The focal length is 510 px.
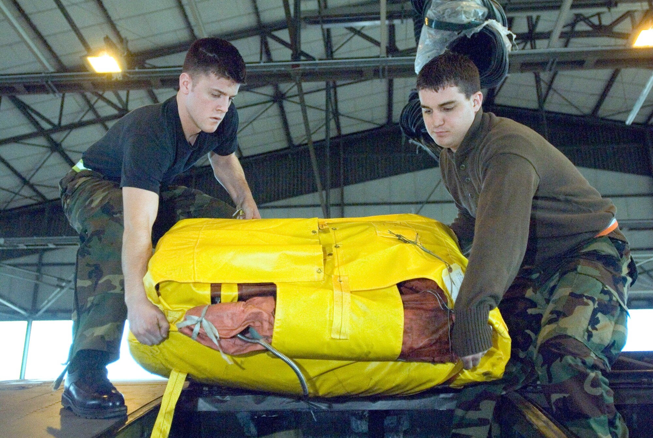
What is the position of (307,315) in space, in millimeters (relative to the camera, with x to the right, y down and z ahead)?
(-61, 313, 1650)

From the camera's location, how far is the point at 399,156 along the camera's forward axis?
14.5 m

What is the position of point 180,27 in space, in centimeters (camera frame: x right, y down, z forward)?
(-251, -330, 880)

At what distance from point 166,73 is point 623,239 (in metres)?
6.68

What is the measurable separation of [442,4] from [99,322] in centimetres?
225

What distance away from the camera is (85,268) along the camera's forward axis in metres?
2.22

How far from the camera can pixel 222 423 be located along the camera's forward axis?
1947mm

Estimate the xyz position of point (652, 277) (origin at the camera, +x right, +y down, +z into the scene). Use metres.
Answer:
(8.79, 1.59, 13.78)

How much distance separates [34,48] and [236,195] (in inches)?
209

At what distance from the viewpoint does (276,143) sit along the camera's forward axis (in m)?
13.8

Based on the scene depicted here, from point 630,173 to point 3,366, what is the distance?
1760 cm

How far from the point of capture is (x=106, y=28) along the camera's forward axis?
841cm

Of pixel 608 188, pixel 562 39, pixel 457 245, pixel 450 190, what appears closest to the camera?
pixel 457 245

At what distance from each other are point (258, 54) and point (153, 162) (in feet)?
27.9

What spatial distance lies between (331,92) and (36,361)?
10.5 meters

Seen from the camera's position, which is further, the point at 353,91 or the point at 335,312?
the point at 353,91

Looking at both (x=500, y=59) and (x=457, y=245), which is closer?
(x=457, y=245)

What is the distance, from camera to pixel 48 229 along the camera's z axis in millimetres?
13797

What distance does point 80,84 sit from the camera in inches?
300

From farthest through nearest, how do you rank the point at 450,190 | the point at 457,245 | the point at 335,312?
the point at 450,190 > the point at 457,245 > the point at 335,312

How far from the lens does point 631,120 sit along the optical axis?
8.05m

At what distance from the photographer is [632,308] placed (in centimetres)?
1409
